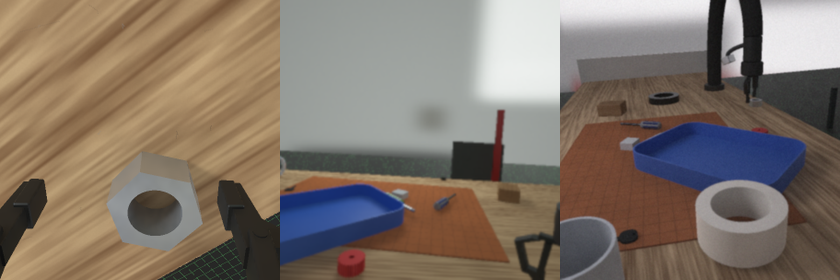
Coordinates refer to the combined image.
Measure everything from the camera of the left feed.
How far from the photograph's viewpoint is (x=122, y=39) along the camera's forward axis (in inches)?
5.19

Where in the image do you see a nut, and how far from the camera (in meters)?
(151,220), 0.157 meters

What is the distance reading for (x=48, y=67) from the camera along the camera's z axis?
0.455ft

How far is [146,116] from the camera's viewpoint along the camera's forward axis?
145 millimetres

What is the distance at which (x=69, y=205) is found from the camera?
16.8 centimetres

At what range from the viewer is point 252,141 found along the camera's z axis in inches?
5.80

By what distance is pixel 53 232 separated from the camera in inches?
6.94

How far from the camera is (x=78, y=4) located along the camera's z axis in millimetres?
127

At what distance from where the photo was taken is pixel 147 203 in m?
0.165
